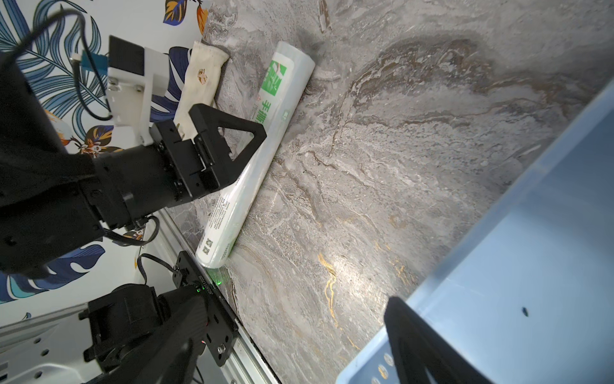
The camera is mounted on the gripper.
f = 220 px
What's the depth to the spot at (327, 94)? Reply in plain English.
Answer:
The camera is 25.1 centimeters from the spot at (327, 94).
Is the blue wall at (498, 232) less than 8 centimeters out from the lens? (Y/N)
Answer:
N
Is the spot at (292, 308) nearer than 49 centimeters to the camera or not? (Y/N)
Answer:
Y
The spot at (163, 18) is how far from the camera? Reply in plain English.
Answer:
It's roughly 44.9 centimeters from the lens.
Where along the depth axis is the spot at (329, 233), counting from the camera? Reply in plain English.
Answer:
The spot at (329, 233) sits about 24.2 centimeters away.
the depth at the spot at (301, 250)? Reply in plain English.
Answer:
That's 26.2 centimeters.
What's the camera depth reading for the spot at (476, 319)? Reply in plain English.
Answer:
The camera is 16.5 centimeters from the spot at (476, 319).
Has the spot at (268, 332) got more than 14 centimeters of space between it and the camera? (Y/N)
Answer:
Y
